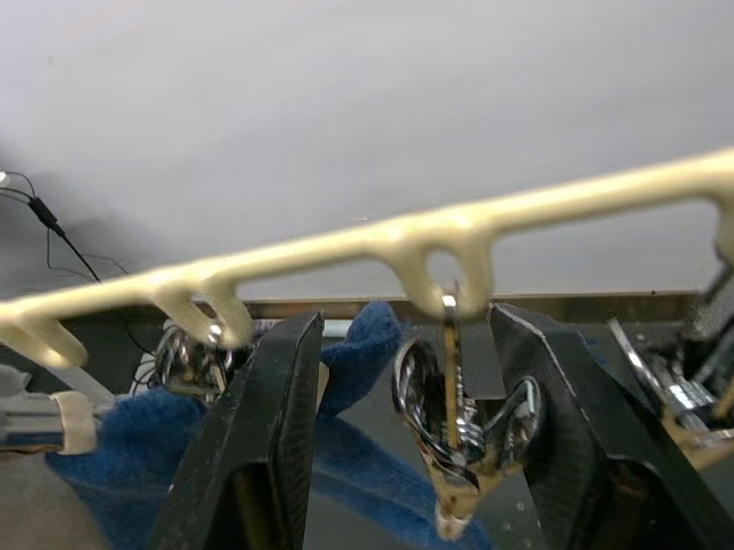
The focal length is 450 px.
Prompt: Depth ordering question: the spot at pixel (505, 330) in front of the spot at pixel (610, 385) relative to the camera? Answer yes or no.
Response: No

Prompt: Depth ordering question: the clip located at (458, 429) in front of the spot at pixel (197, 446) relative to the camera? Answer yes or no.
Response: No

Prompt: What distance separates the spot at pixel (531, 442) from the camera? Round it. Spell it out.
Response: Three inches

Prompt: Kindly provide the distance between the spot at pixel (223, 289) and the spot at pixel (505, 330). Round it. Spell it out.
Response: Two inches

Prompt: i need the depth for the spot at pixel (223, 289)
Round it. Spell it out.
Response: Three inches

Prompt: Estimate depth: the spot at pixel (438, 376). Round it. Spell it out.
Response: Four inches

Prompt: distance camera the spot at pixel (487, 426)
Round it. Spell it out.
Response: Three inches

